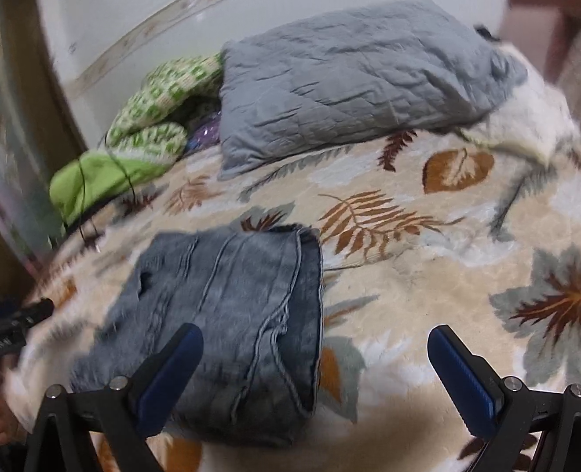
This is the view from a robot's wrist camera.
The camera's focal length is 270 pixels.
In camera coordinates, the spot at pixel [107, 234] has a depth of 0.53 meters.
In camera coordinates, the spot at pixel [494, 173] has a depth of 0.30 meters.
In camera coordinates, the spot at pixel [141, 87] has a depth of 0.80 meters.
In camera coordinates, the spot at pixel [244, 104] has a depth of 0.49 meters.
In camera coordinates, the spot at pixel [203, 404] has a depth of 0.13 meters.
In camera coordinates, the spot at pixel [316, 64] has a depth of 0.45 meters.
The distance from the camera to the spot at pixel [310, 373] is 0.15 meters.
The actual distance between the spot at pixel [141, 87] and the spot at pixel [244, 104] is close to 0.65 meters.
